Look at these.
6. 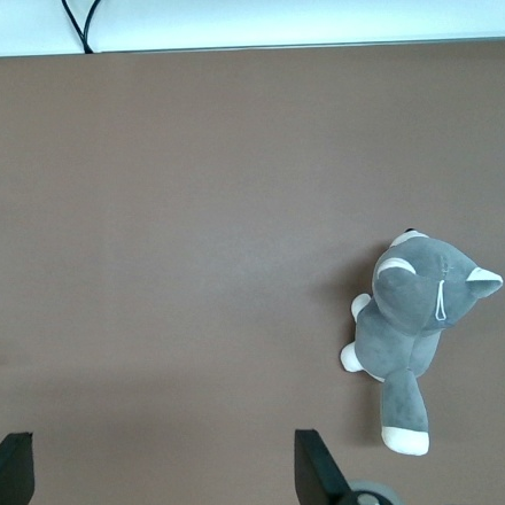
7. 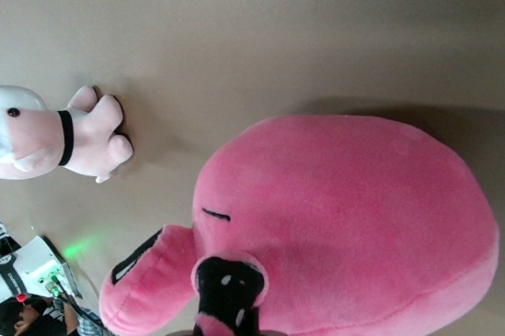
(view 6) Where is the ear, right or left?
right
